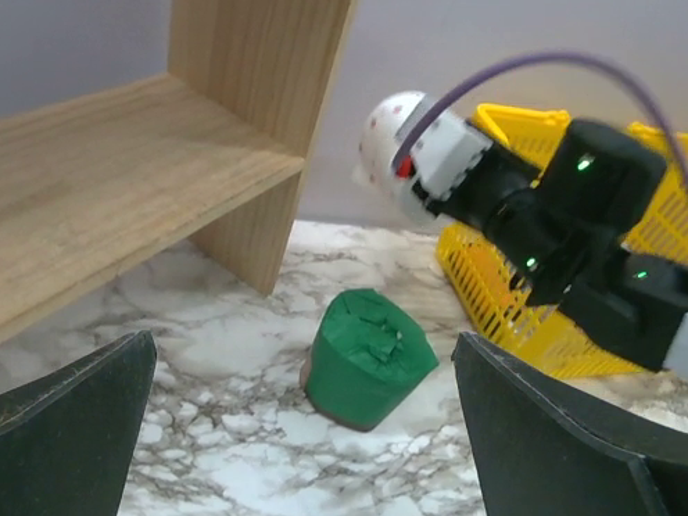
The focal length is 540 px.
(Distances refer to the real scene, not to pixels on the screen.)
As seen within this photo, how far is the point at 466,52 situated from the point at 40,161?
20.38 inches

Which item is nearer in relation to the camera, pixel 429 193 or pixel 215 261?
pixel 429 193

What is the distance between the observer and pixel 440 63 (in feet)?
2.330

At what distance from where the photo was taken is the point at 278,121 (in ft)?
1.832

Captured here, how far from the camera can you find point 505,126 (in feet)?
2.447

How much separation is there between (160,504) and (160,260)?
1.037ft

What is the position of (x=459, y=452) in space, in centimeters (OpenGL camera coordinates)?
(13.1, -22.2, -61.3)

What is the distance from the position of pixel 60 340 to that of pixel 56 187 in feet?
0.705

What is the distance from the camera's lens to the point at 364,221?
2.873 ft

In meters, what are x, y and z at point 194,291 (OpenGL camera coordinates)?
(-0.186, -0.043, -0.671)

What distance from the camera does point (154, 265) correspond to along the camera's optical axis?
0.684 meters

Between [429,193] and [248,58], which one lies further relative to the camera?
[248,58]

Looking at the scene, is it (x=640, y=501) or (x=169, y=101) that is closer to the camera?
(x=640, y=501)

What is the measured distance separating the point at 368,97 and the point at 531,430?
2.200 ft

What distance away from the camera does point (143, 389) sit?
14.4 centimetres

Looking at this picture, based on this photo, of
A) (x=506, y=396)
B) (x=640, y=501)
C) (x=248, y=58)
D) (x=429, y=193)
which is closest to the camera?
(x=640, y=501)

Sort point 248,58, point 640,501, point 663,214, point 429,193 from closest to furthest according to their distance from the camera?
1. point 640,501
2. point 429,193
3. point 248,58
4. point 663,214

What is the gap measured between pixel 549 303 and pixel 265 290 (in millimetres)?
377

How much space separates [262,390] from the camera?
59.7 centimetres

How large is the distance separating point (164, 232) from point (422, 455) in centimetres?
37.3

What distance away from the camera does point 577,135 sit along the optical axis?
0.370m

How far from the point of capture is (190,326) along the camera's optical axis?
631 millimetres

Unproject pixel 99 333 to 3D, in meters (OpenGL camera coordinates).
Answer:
(-0.271, -0.084, -0.587)
